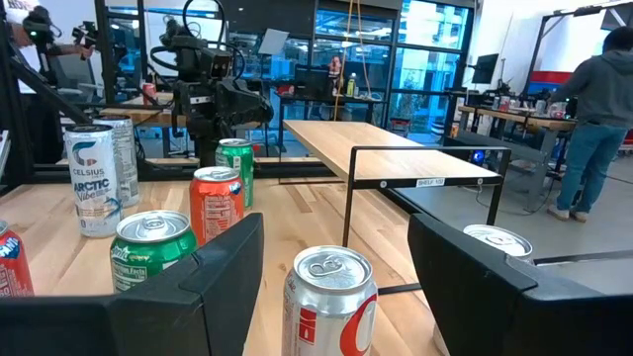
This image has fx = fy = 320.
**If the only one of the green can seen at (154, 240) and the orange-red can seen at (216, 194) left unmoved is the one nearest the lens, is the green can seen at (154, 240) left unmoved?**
yes

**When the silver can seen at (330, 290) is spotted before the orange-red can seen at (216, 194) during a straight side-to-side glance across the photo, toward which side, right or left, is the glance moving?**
left

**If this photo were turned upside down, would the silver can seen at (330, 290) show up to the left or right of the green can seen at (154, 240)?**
left

